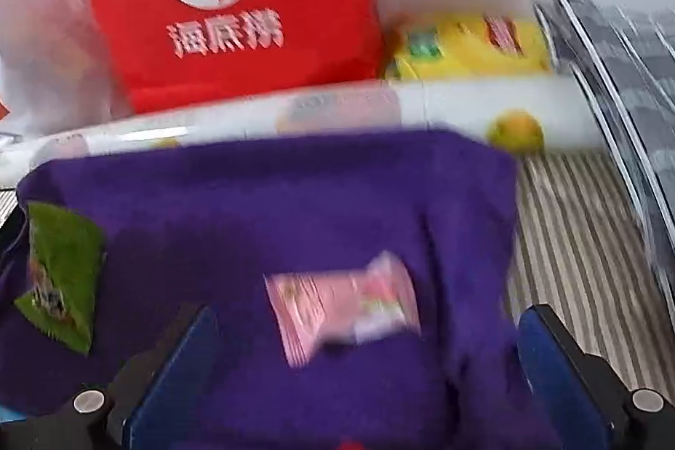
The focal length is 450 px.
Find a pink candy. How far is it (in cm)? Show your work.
Position in the image: (343, 304)
Opposite edges: (277, 324), (412, 286)
Size in the image = √((412 - 277)² + (324 - 286)²) = 140 px
True size ≈ 6.5 cm
Distance from the camera = focal length · true size / size in the image = 450 · 6.5 / 140 = 20.9 cm
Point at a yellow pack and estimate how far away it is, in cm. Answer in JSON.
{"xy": [469, 41], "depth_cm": 34.7}
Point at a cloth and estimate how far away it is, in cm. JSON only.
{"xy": [267, 223], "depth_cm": 27.2}
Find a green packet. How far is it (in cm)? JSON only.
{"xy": [60, 274], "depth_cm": 21.0}
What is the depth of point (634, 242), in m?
0.24
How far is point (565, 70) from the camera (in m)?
0.31
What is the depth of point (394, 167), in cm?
28.0
